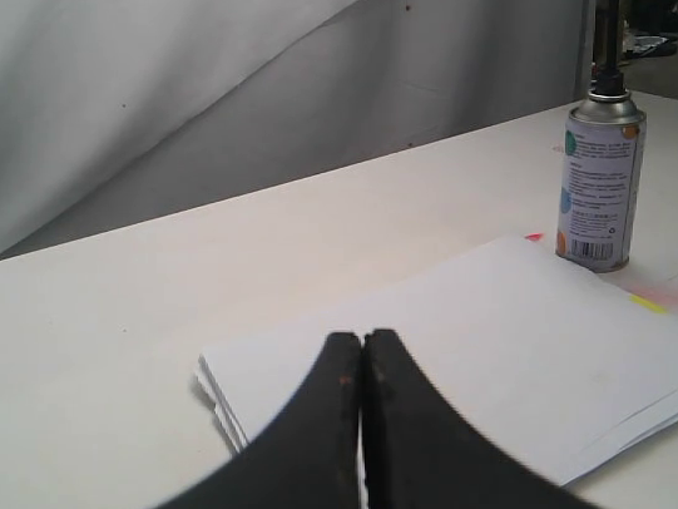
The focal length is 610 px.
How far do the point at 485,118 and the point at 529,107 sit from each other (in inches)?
5.21

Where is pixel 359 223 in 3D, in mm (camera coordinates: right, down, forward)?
(21, -32, 646)

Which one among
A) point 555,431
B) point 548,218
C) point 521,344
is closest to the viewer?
point 555,431

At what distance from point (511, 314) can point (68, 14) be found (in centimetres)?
67.0

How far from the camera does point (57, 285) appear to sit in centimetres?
58.1

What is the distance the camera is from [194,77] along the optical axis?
2.984 ft

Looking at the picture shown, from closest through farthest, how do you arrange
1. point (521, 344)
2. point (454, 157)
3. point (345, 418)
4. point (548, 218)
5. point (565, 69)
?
point (345, 418), point (521, 344), point (548, 218), point (454, 157), point (565, 69)

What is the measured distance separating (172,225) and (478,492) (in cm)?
64.6

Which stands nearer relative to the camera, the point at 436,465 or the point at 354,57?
the point at 436,465

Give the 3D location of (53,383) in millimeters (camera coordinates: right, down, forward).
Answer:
(-205, 92, 456)

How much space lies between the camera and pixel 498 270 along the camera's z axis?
1.738 ft

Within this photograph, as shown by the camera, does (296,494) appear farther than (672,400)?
No

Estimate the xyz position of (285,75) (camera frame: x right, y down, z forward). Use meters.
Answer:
(-0.086, -0.287, 0.986)

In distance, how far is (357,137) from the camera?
3.619ft

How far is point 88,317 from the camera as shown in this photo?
527 mm

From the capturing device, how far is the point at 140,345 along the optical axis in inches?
19.16

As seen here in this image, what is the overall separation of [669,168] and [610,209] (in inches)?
10.68

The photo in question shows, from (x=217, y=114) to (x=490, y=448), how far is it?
92.4 centimetres

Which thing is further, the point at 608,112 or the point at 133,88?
the point at 133,88

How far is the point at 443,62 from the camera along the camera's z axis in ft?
3.777

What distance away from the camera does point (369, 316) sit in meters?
0.486

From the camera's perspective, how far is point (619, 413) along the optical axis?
1.223 ft

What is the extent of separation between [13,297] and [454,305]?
390 millimetres
